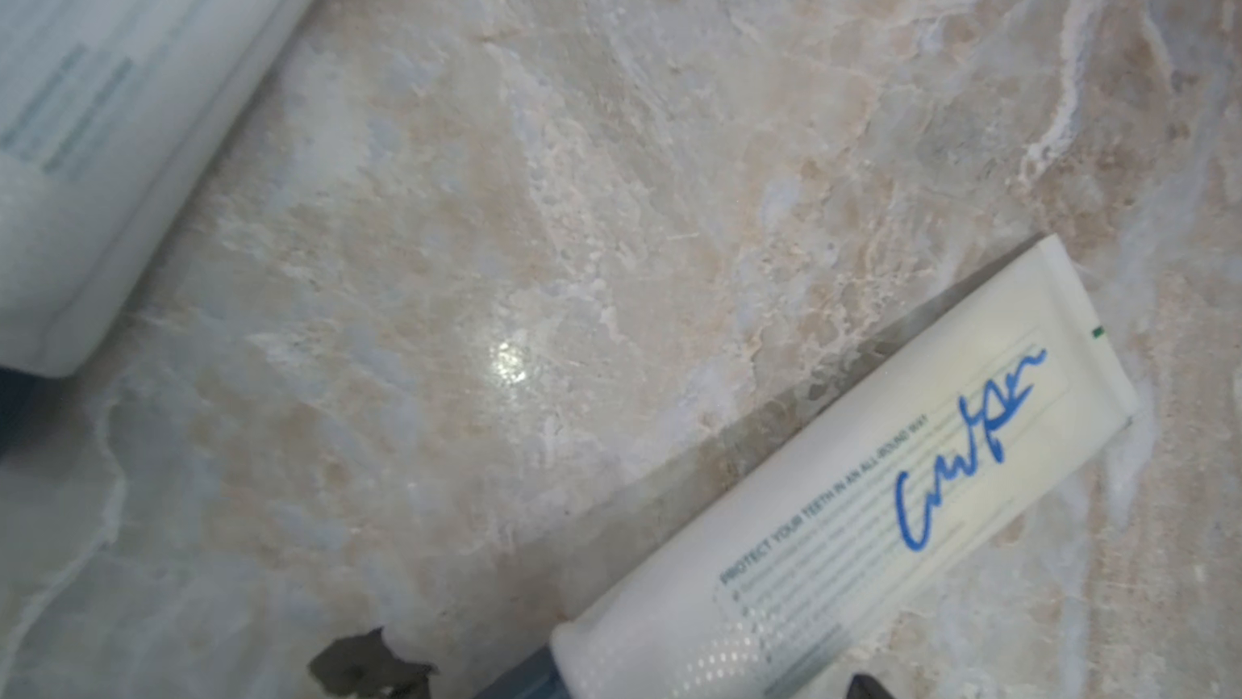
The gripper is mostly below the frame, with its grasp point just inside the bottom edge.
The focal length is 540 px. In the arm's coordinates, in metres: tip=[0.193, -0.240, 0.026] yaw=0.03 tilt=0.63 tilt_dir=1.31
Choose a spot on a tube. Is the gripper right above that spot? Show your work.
Tube: pixel (1004, 395)
Going straight down, the gripper lands at: (645, 689)
Gap right in the picture: about 0.085 m
Gap up in the picture: about 0.050 m
Picture right, in the arm's axes = (cos(yaw), sin(yaw)) = (cos(0.03), sin(0.03)) = (1.000, 0.030)
Picture up, in the arm's axes = (-sin(yaw), cos(yaw)) = (-0.030, 1.000)
Move = gap right * picture right + gap up * picture up = 0.085 * (1.000, 0.030) + 0.050 * (-0.030, 1.000) = (0.084, 0.053) m
Goal = tip + move = (0.193, -0.240) + (0.084, 0.053) = (0.277, -0.187) m
Length of the move = sqrt(0.084^2 + 0.053^2) = 0.099 m
Lined up (within 0.02 m)? 0.099 >= 0.02, so no
